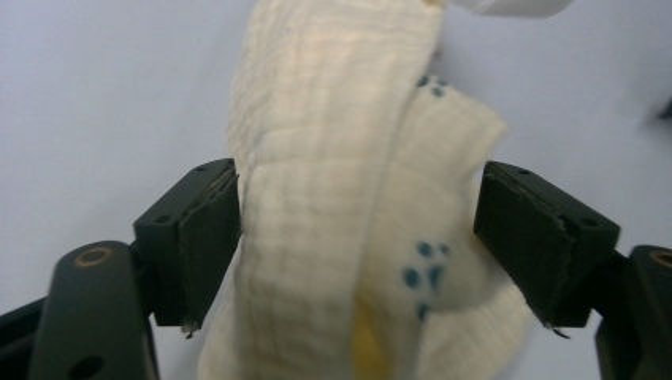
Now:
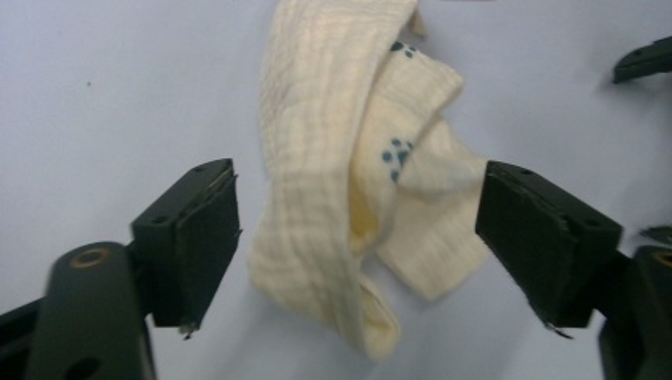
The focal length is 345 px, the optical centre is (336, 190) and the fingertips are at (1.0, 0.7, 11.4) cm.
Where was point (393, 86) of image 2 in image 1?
[416, 143]
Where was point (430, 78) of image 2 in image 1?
[466, 128]
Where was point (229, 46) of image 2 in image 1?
[192, 56]
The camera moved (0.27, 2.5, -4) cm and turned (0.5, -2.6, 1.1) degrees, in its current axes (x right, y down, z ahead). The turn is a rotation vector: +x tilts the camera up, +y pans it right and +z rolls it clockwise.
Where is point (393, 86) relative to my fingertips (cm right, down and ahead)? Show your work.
In image 1: (416, 143)
Lens distortion: small
Without the rotation = (416, 143) rotated by (-0.5, 2.6, -1.1) degrees = (432, 144)
Shift in y = 144 - 86 = 58 px
Pixels from centre = 144 - 190 = -46 px
Depth = (focal length * move down - pixels from centre * move ahead) / shift = (345 * 2.5 - (-46) * (-4)) / 58 = (862.5 - 184) / 58 = 678.5 / 58 = 11.7 cm
Right of the camera = (x - centre x) * depth / focal length = (393 - 336) * 11.7 / 345 = 1.9 cm
Down from the camera = (y - centre y) * depth / focal length = (86 - 190) * 11.7 / 345 = -3.5 cm
From the fingertips = (right, down, depth) - fingertips = (1.9, -3.5, 11.7) - (1.0, 0.7, 11.4) = (0.9, -4.2, 0.3) cm
Would closing now pinch that exact spot? no
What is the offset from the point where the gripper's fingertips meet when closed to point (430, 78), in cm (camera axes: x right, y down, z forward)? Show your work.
In image 1: (466, 128)
Lens distortion: small
Without the rotation = (466, 128) rotated by (-0.5, 2.6, -1.1) degrees = (483, 127)
Shift in x = 483 - 430 = 53 px
Pixels from centre = 483 - 336 = 147 px
Depth = (focal length * move right - pixels from centre * move ahead) / shift = (345 * 0.27 - 147 * (-4)) / 53 = (93.15 - (-588)) / 53 = 681.15 / 53 = 12.9 cm
Right of the camera = (x - centre x) * depth / focal length = (430 - 336) * 12.9 / 345 = 3.5 cm
Down from the camera = (y - centre y) * depth / focal length = (78 - 190) * 12.9 / 345 = -4.2 cm
From the fingertips = (right, down, depth) - fingertips = (3.5, -4.2, 12.9) - (1.0, 0.7, 11.4) = (2.5, -4.9, 1.5) cm
Would closing now pinch that exact spot? no
